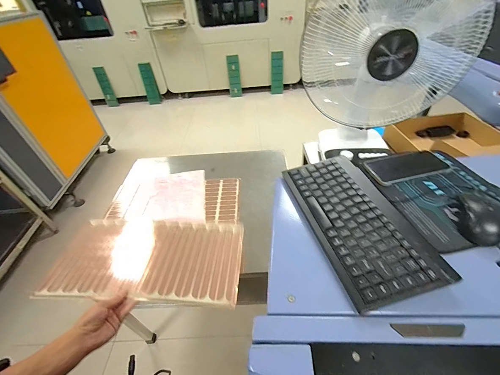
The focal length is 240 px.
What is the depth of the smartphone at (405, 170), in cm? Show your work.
Edges: (370, 177), (443, 161)
Real size across the view: about 16.2 cm
Size in the image = sqrt((443 - 370)^2 + (177 - 161)^2) = 75 px
Depth = focal length * real size / size in the image = 240 * 16.2 / 75 = 51.8 cm
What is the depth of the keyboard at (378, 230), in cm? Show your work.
Edges: (331, 158), (409, 298)
Real size across the view: about 27.7 cm
Size in the image = sqrt((409 - 331)^2 + (298 - 158)^2) = 160 px
Depth = focal length * real size / size in the image = 240 * 27.7 / 160 = 41.5 cm
